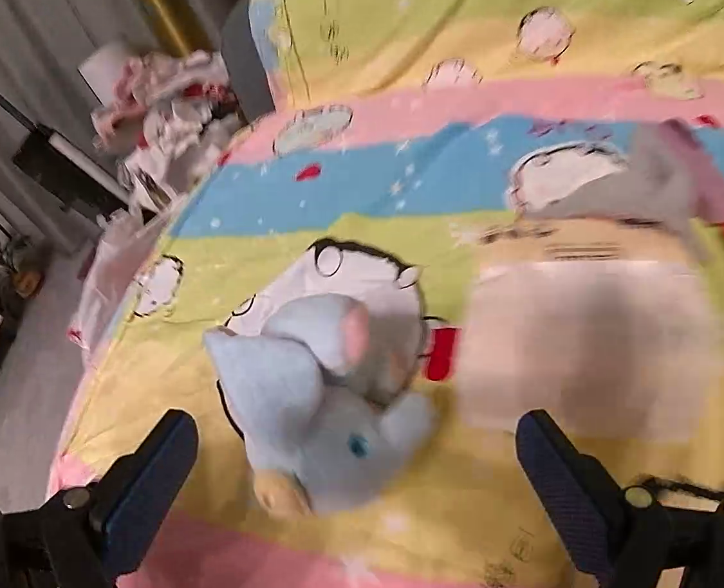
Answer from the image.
I'm wondering how far the light blue plush elephant seen at (324,404) is from the grey-pink cloth seen at (668,172). [centimetres] Tell me briefly.
It comes to 22.7cm.
I'm wondering how far the surface at (102,297) is from the white soft pack seen at (585,346). [centimetres] Tell me briefly.
It comes to 57.3cm.
I'm wondering how far the striped cartoon bedsheet seen at (424,578) is from the surface at (504,89). [centimetres] Tell me briefly.
It comes to 43.0cm.
I'm wondering how far the surface at (38,278) is from the surface at (544,273). [centimetres] Tell me briefly.
It comes to 225.0cm.
I'm wondering how far the surface at (461,59) is from the surface at (482,157). [centimetres] Tell me briefly.
It comes to 21.4cm.
How far is the striped cartoon bedsheet seen at (424,578) from me, looking through this camera, in centimetres? Tell me briefly.
It's 14.8cm away.
I need to know if the light blue plush elephant seen at (324,404) is closer than 30cm to the camera. (Y/N)
Y.
